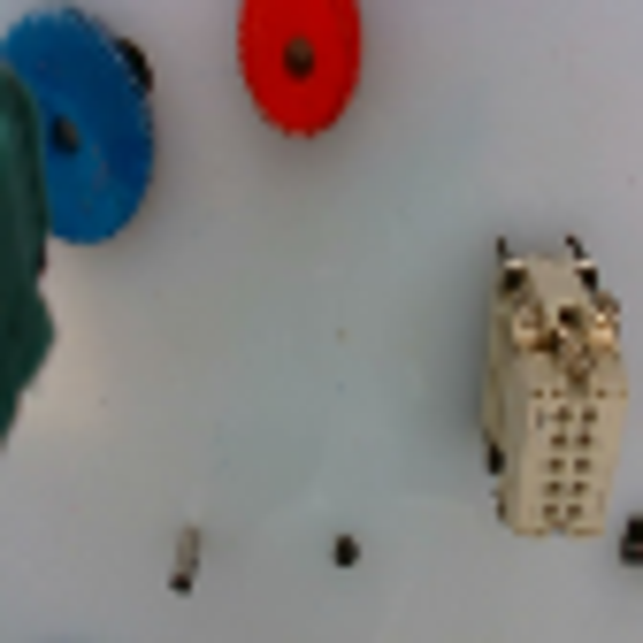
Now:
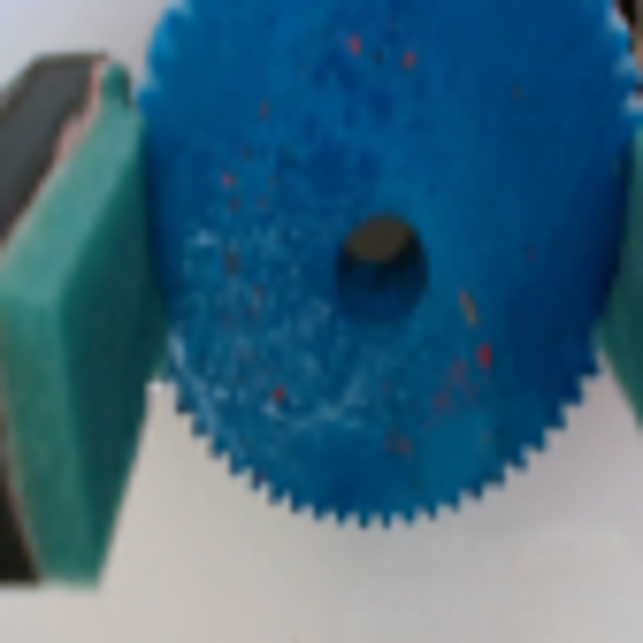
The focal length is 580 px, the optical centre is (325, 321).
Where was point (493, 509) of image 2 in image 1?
out of view
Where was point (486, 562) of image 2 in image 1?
out of view
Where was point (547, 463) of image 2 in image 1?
out of view
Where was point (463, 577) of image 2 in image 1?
out of view
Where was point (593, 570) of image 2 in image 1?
out of view
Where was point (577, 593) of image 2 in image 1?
out of view
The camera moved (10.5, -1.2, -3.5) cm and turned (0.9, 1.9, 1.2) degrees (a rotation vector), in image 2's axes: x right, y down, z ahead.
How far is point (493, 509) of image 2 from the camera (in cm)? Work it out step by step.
Match in image 1: out of view, so can't triangulate
Estimated depth ~ 33.4 cm
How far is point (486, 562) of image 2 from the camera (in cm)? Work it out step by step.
Match in image 1: out of view, so can't triangulate
Estimated depth ~ 34.3 cm
